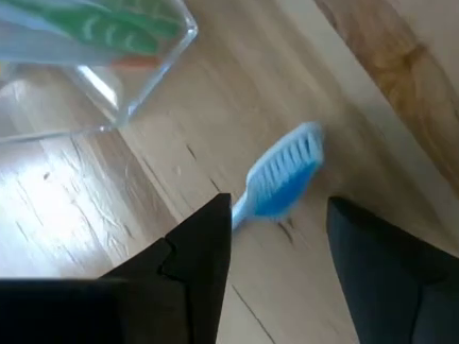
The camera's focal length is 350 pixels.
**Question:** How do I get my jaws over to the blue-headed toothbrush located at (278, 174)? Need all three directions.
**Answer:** 0.1 cm to the left / 1.4 cm up / 0.0 cm back

